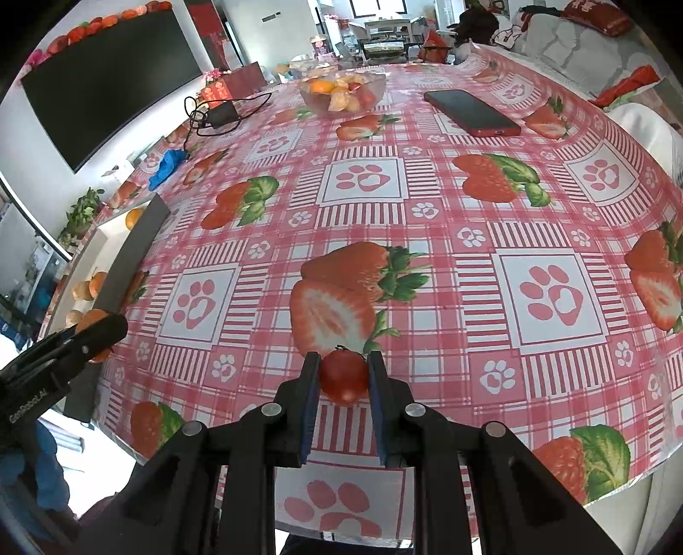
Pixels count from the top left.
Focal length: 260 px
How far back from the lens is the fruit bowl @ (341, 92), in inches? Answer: I'd say 10.8 inches.
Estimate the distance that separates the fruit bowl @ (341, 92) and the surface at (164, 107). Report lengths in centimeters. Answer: Approximately 258.8 centimeters.
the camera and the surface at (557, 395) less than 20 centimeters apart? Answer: Yes
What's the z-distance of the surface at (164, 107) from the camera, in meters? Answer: Close to 1.576 meters.
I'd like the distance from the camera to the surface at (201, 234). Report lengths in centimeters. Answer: Estimated at 23.2 centimeters.
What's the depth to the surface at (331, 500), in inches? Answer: It's roughly 3.8 inches from the lens.
